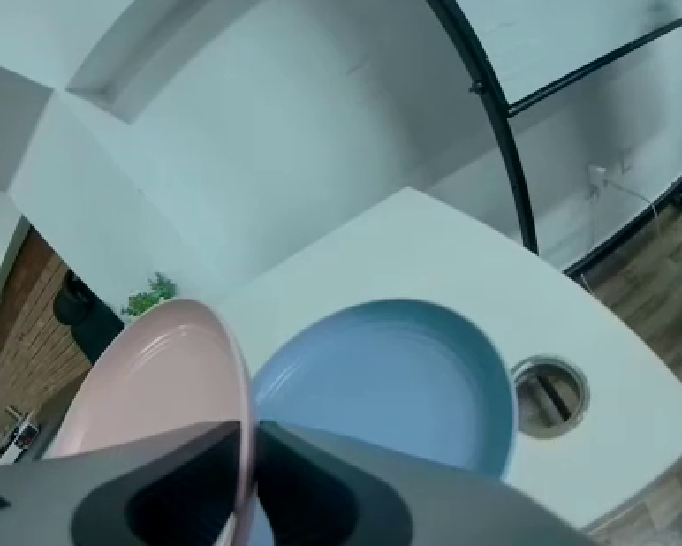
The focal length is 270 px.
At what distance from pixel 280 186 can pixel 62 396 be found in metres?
1.718

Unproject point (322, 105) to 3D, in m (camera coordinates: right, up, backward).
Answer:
(-0.028, 0.446, -0.669)

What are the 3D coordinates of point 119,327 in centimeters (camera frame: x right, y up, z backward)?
(-71.7, -17.6, -66.8)

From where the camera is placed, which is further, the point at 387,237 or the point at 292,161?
the point at 292,161

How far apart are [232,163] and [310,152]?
221mm

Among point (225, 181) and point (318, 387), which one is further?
point (225, 181)

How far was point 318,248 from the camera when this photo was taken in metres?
0.610

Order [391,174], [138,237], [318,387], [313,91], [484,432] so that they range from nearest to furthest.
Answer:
1. [484,432]
2. [318,387]
3. [138,237]
4. [313,91]
5. [391,174]

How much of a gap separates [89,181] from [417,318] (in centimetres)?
78.2

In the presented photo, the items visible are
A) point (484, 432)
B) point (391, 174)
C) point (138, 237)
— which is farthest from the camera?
point (391, 174)

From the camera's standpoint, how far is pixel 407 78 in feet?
2.181

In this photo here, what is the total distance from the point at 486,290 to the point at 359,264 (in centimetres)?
21.7

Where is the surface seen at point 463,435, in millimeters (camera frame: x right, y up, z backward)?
(94, -112, -177)

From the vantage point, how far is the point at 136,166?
1.763 feet

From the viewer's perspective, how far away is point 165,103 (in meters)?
0.581

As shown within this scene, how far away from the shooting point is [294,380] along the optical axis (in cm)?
28.3

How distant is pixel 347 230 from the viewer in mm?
609

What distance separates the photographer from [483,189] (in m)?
0.831

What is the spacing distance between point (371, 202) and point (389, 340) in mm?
607

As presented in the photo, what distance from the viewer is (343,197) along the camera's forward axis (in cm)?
78.9

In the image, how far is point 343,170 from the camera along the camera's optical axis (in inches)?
29.71

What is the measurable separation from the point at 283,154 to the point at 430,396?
69.4cm

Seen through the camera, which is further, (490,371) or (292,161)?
(292,161)
